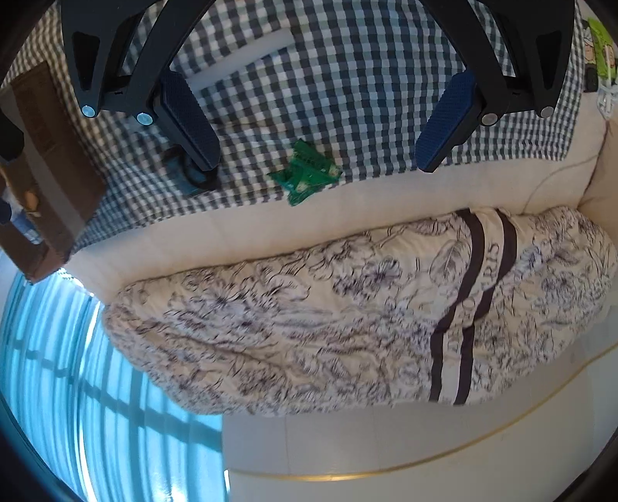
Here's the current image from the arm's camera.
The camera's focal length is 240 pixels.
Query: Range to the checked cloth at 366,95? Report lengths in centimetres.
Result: Close to 22.7 cm.
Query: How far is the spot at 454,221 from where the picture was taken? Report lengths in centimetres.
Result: It's 36.4 cm away.
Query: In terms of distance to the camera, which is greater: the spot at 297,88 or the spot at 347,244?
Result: The spot at 347,244 is farther.
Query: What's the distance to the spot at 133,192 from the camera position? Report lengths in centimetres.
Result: Somewhere near 27.0 cm.
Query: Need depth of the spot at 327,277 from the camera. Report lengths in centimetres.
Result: It's roughly 36.1 cm from the lens.
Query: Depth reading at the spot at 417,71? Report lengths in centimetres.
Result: Around 20.2 cm.
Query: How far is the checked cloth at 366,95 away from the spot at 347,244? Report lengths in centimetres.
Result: About 22.0 cm apart.
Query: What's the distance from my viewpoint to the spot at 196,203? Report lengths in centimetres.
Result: Looks like 29.3 cm.
